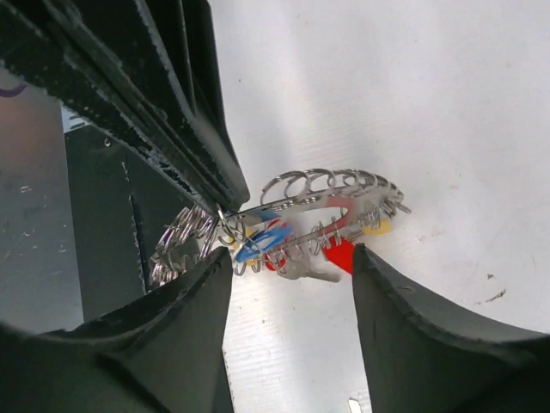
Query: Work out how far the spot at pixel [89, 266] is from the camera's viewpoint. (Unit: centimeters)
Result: Roughly 36.6 cm.
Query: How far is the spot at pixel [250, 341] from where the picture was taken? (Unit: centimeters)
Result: 32.2 cm, roughly.
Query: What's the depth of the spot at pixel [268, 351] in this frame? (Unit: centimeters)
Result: 31.7 cm from the camera.
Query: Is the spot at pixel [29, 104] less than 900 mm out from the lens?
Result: yes
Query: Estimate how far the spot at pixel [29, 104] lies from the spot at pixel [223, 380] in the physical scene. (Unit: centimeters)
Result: ~35.7 cm
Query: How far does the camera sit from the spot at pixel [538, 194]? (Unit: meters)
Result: The camera is 0.291 m from the spot at pixel [538, 194].
